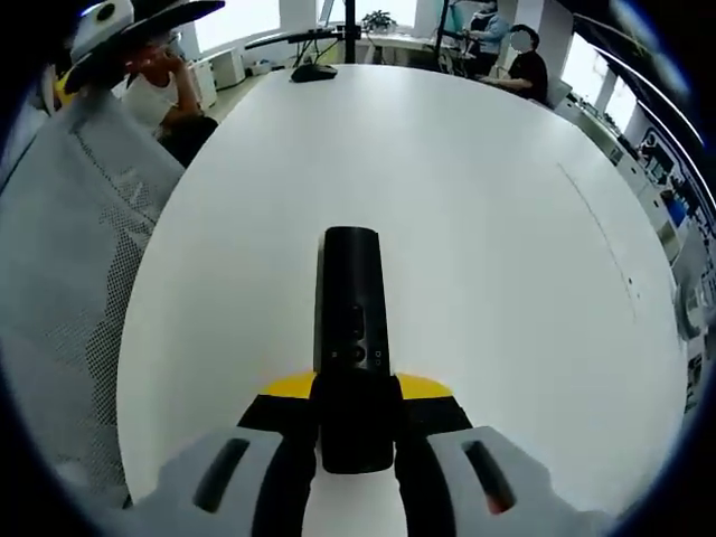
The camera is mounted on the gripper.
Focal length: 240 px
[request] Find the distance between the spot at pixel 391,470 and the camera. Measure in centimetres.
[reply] 8.9 cm.
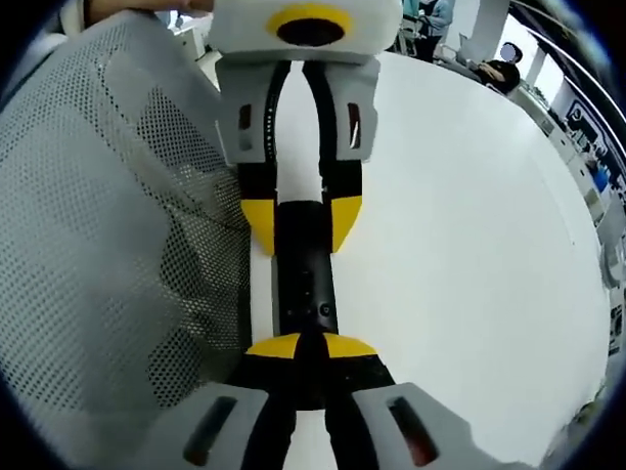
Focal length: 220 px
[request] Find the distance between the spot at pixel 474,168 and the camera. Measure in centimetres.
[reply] 23.2 cm.
